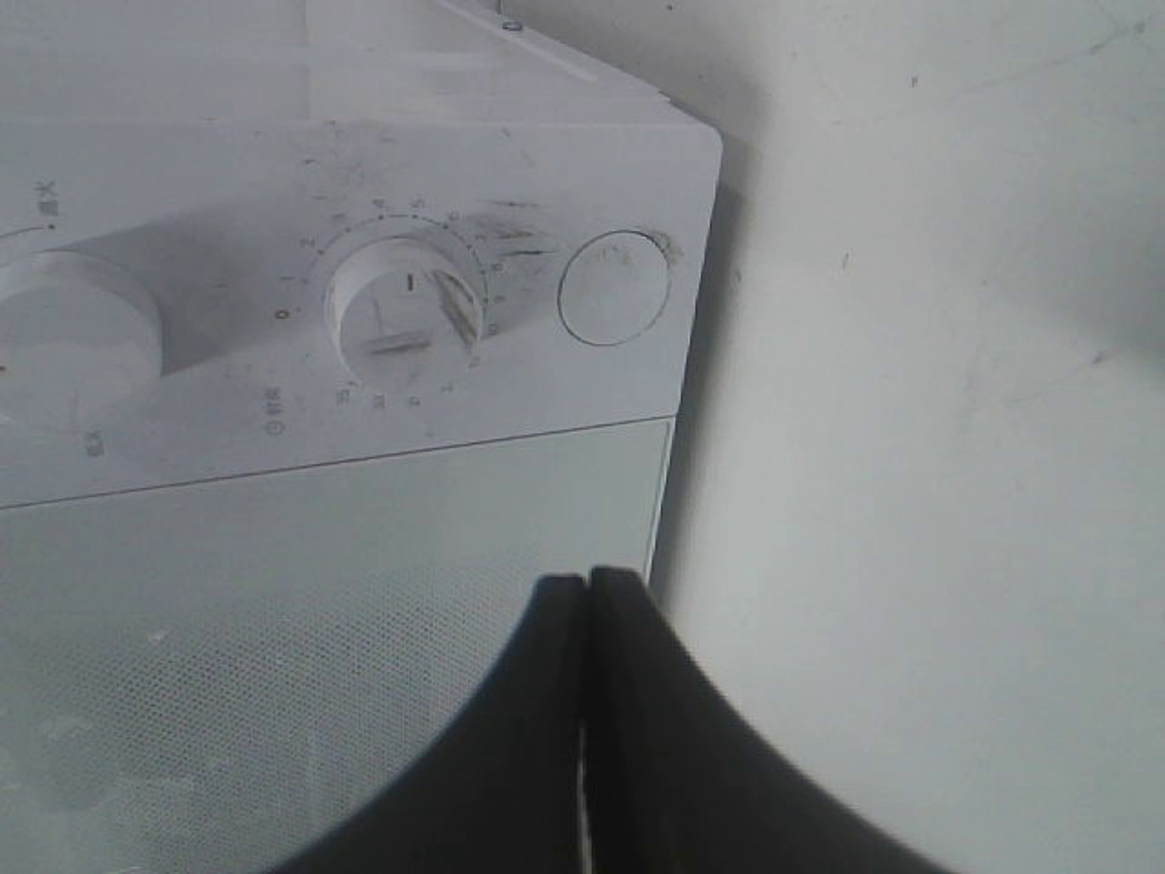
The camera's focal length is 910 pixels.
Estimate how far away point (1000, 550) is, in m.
0.202
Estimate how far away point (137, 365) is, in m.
0.200
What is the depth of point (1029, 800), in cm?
20.2
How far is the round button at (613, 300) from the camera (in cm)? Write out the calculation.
Real size ≈ 3.3 cm
Endpoints: (613, 233), (613, 345)
Apparent size = 345 − 233 = 112 px
Depth = focal length × real size ÷ apparent size = 910 × 3.3 ÷ 112 = 26.8 cm
